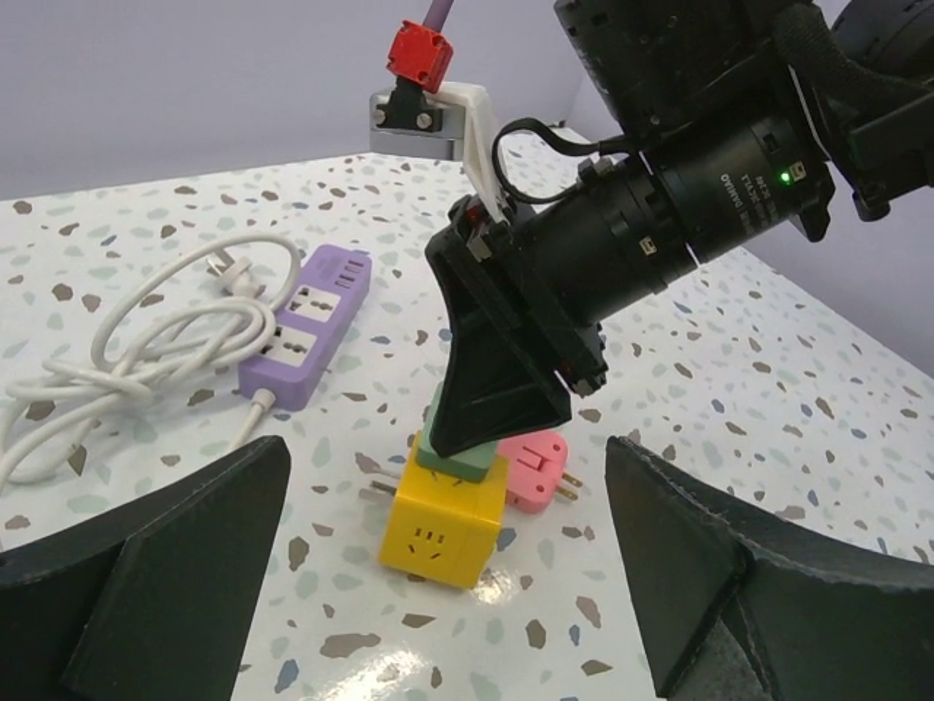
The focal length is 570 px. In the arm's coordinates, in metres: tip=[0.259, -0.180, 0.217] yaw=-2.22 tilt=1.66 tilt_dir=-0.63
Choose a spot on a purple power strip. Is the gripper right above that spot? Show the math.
Purple power strip: at (332, 288)
Where the gripper would land: (371, 694)
Error right in the picture ≈ -0.068 m
Error up in the picture ≈ 0.275 m
Picture right, in the arm's axes = (cos(yaw), sin(yaw)) = (cos(-2.22), sin(-2.22)) = (-0.605, -0.797)
Picture up, in the arm's axes = (-sin(yaw), cos(yaw)) = (0.797, -0.605)
Move = error right · picture right + error up · picture up = -0.068 · (-0.605, -0.797) + 0.275 · (0.797, -0.605) = (0.260, -0.112) m
Goal = tip + move = (0.259, -0.180) + (0.260, -0.112) = (0.519, -0.292) m
Length of the move = √(0.260² + (-0.112)²) = 0.283 m
Lined up (within 0.02 m)? 0.283 ≥ 0.02, so no
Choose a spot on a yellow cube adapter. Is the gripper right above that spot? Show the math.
Yellow cube adapter: at (445, 519)
Where the gripper would land: (371, 694)
Error right in the picture ≈ 0.026 m
Error up in the picture ≈ 0.067 m
Picture right, in the arm's axes = (cos(yaw), sin(yaw)) = (cos(-2.22), sin(-2.22)) = (-0.605, -0.797)
Picture up, in the arm's axes = (-sin(yaw), cos(yaw)) = (0.797, -0.605)
Move = error right · picture right + error up · picture up = 0.026 · (-0.605, -0.797) + 0.067 · (0.797, -0.605) = (0.038, -0.061) m
Goal = tip + move = (0.259, -0.180) + (0.038, -0.061) = (0.297, -0.241) m
Length of the move = √(0.038² + (-0.061)²) = 0.072 m
Lined up (within 0.02 m)? 0.072 ≥ 0.02, so no
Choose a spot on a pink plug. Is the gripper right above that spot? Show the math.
Pink plug: at (536, 456)
Where the gripper would land: (371, 694)
Error right in the picture ≈ 0.096 m
Error up in the picture ≈ 0.152 m
Picture right, in the arm's axes = (cos(yaw), sin(yaw)) = (cos(-2.22), sin(-2.22)) = (-0.605, -0.797)
Picture up, in the arm's axes = (-sin(yaw), cos(yaw)) = (0.797, -0.605)
Move = error right · picture right + error up · picture up = 0.096 · (-0.605, -0.797) + 0.152 · (0.797, -0.605) = (0.063, -0.168) m
Goal = tip + move = (0.259, -0.180) + (0.063, -0.168) = (0.322, -0.348) m
Length of the move = √(0.063² + (-0.168)²) = 0.179 m
Lined up (within 0.02 m)? 0.179 ≥ 0.02, so no
